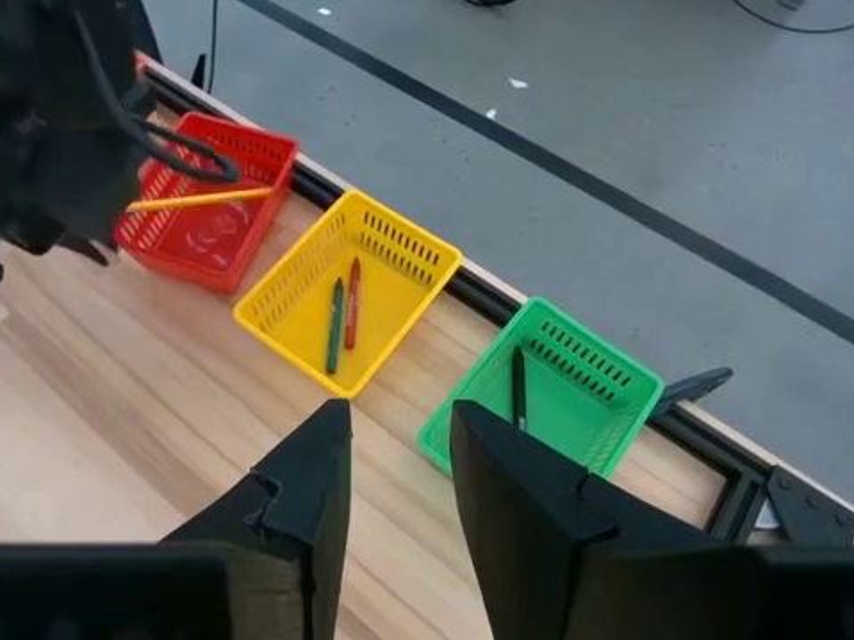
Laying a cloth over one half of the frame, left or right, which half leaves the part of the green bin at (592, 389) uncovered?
left
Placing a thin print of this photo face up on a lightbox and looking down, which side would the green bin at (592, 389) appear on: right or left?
right
